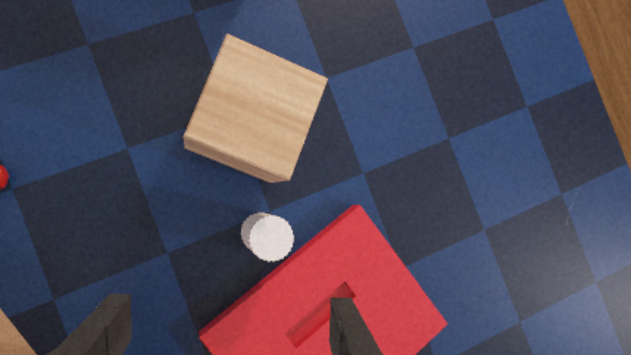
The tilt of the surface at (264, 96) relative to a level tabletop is 0 degrees.
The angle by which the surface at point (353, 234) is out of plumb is 90 degrees.
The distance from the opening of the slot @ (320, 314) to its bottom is 0.2 inches.
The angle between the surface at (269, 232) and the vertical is 90 degrees.
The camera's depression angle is 74 degrees.
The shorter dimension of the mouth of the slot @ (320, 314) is 0.3 inches.
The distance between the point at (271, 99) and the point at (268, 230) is 2.0 inches.
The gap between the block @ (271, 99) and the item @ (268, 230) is 0.6 inches.
